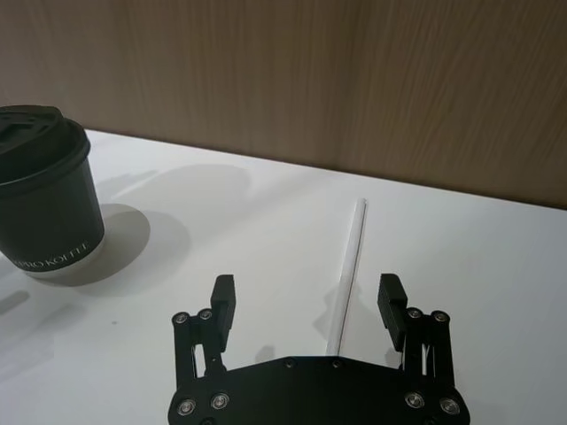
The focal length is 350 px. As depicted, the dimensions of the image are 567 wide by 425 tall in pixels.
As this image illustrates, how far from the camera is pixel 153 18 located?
313 mm

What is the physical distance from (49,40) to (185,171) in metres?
0.194

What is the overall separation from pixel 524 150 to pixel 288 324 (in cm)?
26.1

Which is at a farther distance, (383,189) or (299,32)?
(383,189)

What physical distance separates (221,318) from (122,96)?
32.5cm

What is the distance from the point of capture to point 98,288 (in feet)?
0.825

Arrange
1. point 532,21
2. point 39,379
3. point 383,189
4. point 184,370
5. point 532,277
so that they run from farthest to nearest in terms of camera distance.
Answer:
point 383,189 → point 532,277 → point 532,21 → point 39,379 → point 184,370

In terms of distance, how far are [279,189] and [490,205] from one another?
213mm

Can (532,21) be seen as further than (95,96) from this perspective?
No

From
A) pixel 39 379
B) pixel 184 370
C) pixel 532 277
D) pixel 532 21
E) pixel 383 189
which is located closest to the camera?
pixel 184 370

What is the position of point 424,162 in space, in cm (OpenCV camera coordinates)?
(13.8, -5.0, 34.4)

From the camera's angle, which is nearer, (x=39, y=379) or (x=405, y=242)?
(x=39, y=379)

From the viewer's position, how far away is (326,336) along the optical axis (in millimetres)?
238

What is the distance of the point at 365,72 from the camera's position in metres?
0.298

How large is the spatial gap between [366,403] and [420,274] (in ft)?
0.656

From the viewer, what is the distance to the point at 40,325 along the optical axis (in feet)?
0.747

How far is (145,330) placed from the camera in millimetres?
231

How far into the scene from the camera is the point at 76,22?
0.335 metres

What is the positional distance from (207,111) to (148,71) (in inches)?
2.75

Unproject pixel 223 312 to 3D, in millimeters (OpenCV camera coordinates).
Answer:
(-27, 44, 153)

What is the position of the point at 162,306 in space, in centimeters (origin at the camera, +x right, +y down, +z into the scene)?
(-8.6, 6.6, 24.4)

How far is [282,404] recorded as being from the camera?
102 mm

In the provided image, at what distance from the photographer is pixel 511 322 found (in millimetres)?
251
